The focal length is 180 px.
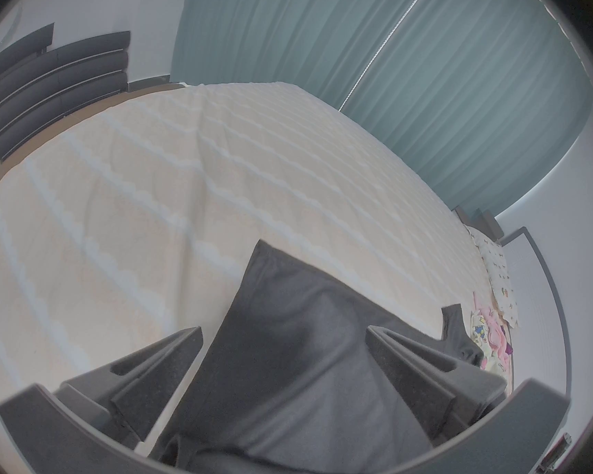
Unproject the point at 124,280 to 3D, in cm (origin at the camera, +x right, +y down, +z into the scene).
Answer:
(-14.5, 3.6, 10.8)

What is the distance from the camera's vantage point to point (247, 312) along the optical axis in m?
0.143

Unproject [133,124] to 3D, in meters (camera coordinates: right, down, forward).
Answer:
(-0.266, -0.194, 0.197)

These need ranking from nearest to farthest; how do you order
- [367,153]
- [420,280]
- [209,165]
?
1. [209,165]
2. [420,280]
3. [367,153]

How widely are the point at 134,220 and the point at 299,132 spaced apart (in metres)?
0.412

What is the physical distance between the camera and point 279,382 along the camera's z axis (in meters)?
0.120

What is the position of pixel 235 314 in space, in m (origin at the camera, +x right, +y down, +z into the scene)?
(-0.051, 0.065, 0.137)

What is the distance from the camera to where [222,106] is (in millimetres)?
342

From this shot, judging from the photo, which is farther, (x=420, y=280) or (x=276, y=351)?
(x=420, y=280)

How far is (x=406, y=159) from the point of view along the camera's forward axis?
1.230 meters

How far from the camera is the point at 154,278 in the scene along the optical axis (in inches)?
4.85

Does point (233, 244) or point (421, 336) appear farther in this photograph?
point (421, 336)

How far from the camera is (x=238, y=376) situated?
11.0 cm

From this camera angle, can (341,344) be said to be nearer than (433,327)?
Yes

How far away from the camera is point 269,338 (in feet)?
0.454

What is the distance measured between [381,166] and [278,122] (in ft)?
1.327

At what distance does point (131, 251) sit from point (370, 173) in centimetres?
54.6

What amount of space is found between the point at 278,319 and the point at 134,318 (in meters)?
0.123

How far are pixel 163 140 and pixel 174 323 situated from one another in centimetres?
26.5

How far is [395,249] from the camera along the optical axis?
1.068 feet

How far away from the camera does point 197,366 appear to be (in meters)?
0.104

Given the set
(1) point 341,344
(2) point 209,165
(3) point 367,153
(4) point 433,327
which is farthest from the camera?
(3) point 367,153

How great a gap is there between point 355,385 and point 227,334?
0.463 feet
